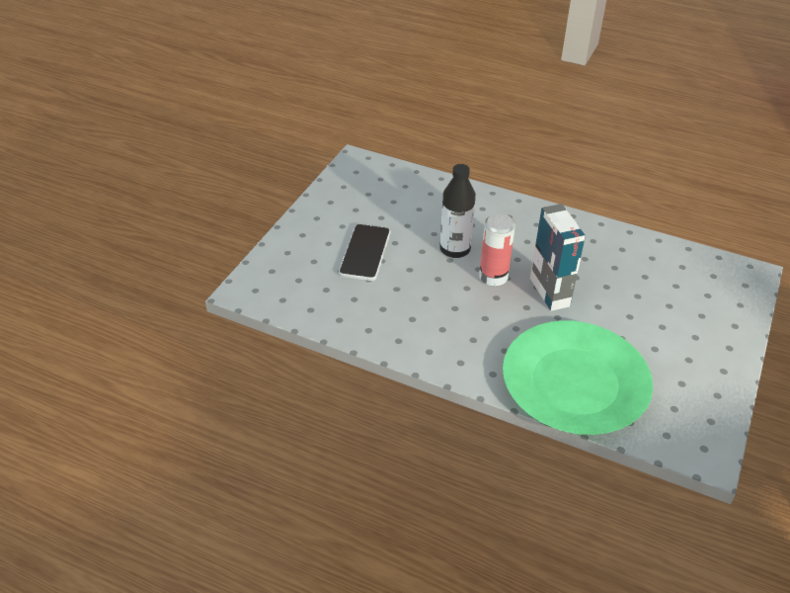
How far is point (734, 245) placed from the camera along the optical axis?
2576 mm

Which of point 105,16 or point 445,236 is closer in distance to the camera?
point 445,236

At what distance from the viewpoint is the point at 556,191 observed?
276.3 centimetres

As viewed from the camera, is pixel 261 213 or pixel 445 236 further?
pixel 261 213

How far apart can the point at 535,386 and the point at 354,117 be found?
191.5 cm

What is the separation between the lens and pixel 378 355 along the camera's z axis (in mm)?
1423

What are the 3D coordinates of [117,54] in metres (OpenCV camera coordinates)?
(-1.115, -0.968, 3.382)

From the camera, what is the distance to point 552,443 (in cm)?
204.6

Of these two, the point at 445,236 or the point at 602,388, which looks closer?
the point at 602,388

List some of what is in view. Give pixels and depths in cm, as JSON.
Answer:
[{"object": "can", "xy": [497, 249], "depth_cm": 147.8}, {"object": "plate", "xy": [578, 378], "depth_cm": 138.6}]

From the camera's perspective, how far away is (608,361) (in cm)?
141.1

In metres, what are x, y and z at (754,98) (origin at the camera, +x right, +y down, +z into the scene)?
(1.359, -0.748, 3.184)

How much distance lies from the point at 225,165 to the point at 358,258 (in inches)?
55.58

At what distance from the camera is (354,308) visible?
4.927 ft

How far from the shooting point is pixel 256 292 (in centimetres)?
153.0

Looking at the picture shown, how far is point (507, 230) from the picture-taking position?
4.770ft

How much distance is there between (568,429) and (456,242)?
44.1cm

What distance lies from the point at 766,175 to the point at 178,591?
7.403 ft
